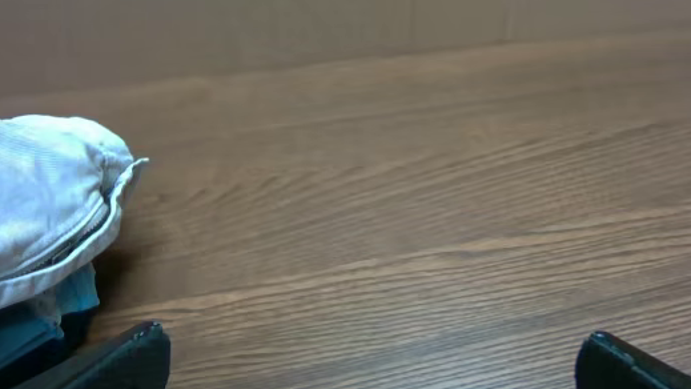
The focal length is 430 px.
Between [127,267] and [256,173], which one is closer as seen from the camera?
[127,267]

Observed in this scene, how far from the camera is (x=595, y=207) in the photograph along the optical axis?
348mm

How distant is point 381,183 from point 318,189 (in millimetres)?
56

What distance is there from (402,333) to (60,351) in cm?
20.3

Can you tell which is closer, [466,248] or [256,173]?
[466,248]

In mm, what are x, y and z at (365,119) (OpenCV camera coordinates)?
(23, -83, 478)

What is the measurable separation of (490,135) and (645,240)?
0.584ft

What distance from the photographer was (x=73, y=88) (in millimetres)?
570

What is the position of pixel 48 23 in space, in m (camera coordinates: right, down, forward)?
(-0.343, -0.198, 0.523)

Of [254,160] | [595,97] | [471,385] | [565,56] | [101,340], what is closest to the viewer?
[471,385]

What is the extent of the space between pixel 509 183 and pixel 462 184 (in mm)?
42

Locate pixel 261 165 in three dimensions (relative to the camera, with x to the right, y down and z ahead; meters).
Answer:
(-0.079, -0.027, 0.419)

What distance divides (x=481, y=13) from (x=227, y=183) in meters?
0.44

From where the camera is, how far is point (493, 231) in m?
0.33

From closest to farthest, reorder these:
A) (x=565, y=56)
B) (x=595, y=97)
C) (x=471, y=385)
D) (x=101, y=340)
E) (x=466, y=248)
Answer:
1. (x=471, y=385)
2. (x=101, y=340)
3. (x=466, y=248)
4. (x=595, y=97)
5. (x=565, y=56)

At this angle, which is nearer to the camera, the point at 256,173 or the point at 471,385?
the point at 471,385

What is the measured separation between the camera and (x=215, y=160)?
0.43m

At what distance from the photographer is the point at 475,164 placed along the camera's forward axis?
15.89 inches

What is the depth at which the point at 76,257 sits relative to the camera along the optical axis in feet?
0.71

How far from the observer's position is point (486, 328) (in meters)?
0.27

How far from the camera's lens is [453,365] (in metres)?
0.25

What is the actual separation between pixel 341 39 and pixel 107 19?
28.4 centimetres

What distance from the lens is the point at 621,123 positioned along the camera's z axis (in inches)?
17.66
